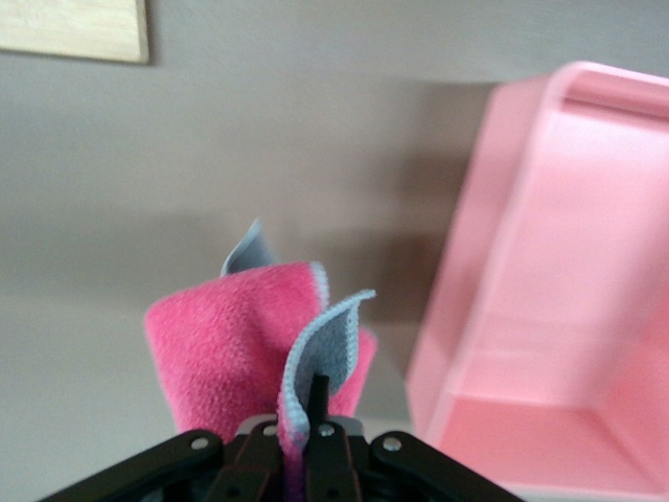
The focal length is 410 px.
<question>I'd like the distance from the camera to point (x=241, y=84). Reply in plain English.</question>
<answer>From the lens, point (x=241, y=84) is about 30.0cm away.</answer>
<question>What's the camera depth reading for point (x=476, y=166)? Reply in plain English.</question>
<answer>Point (x=476, y=166) is at a depth of 32.1cm.</answer>
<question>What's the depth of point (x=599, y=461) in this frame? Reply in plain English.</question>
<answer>The picture puts point (x=599, y=461) at a depth of 37.7cm.</answer>
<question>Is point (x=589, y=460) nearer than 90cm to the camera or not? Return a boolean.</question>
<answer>True</answer>
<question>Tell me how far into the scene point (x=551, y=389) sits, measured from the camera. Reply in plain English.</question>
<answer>In camera coordinates, point (x=551, y=389) has a depth of 42.6cm.</answer>
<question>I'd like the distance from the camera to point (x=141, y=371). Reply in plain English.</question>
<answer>In this image, the depth of point (x=141, y=371) is roughly 39.4cm.</answer>
